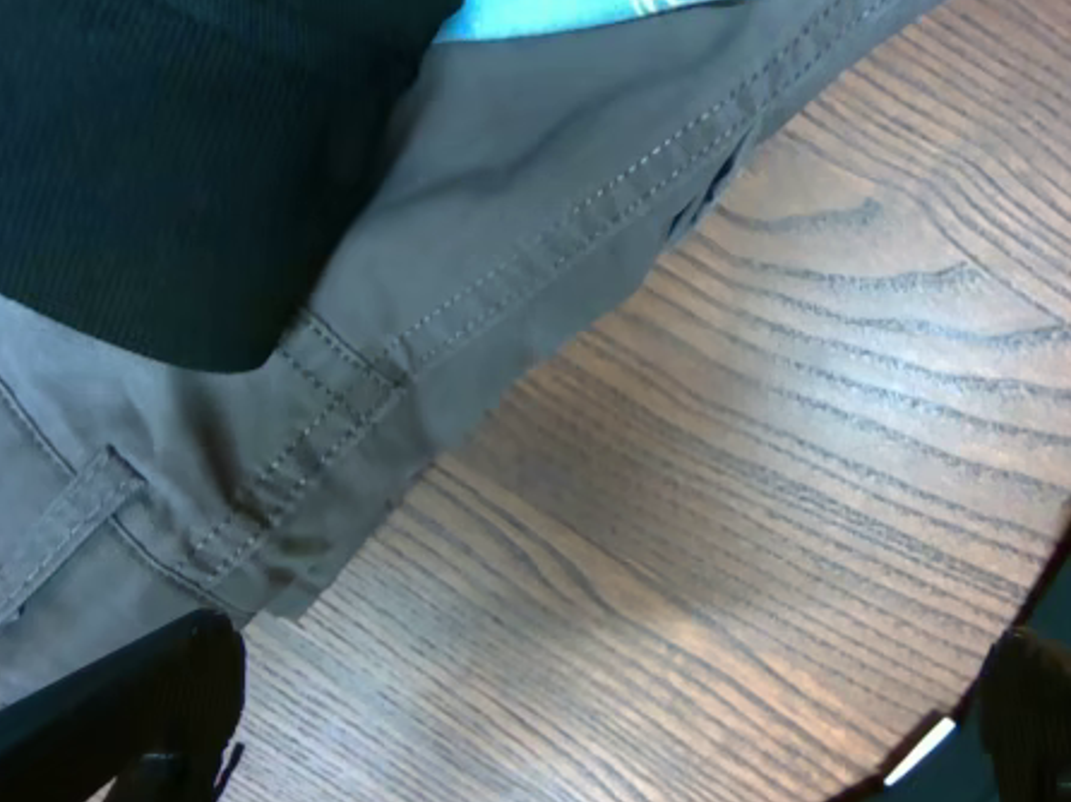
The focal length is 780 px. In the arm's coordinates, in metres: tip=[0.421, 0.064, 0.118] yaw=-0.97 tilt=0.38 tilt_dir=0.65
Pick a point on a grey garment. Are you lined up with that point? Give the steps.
Grey garment: at (94, 491)
Where the gripper would land: (623, 469)
Offset right in the image: about -0.101 m
Offset up in the image: about 0.008 m, after correcting for the viewing angle (in raw pixels, the point is below the landing spot)
Image right, in the arm's axes = (cos(yaw), sin(yaw)) = (cos(-0.97), sin(-0.97)) = (0.565, -0.825)
Image up, in the arm's axes = (-sin(yaw), cos(yaw)) = (0.825, 0.565)
Move = offset right * image right + offset up * image up = -0.101 * (0.565, -0.825) + 0.008 * (0.825, 0.565) = (-0.050, 0.088) m
New position = tip + move = (0.421, 0.064) + (-0.050, 0.088) = (0.371, 0.152) m
Length of the move = sqrt((-0.050)^2 + 0.088^2) = 0.101 m
Lined up (within 0.02 m)? 0.101 >= 0.02, so no
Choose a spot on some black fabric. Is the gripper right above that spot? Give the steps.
Black fabric: at (121, 102)
Where the gripper would land: (623, 469)
Offset right in the image: about -0.072 m
Offset up in the image: about 0.072 m
Image right, in the arm's axes = (cos(yaw), sin(yaw)) = (cos(-0.97), sin(-0.97)) = (0.565, -0.825)
Image up, in the arm's axes = (-sin(yaw), cos(yaw)) = (0.825, 0.565)
Move = offset right * image right + offset up * image up = -0.072 * (0.565, -0.825) + 0.072 * (0.825, 0.565) = (0.019, 0.100) m
New position = tip + move = (0.421, 0.064) + (0.019, 0.100) = (0.440, 0.164) m
Length of the move = sqrt(0.019^2 + 0.100^2) = 0.102 m
Lined up (within 0.02 m)? 0.102 >= 0.02, so no
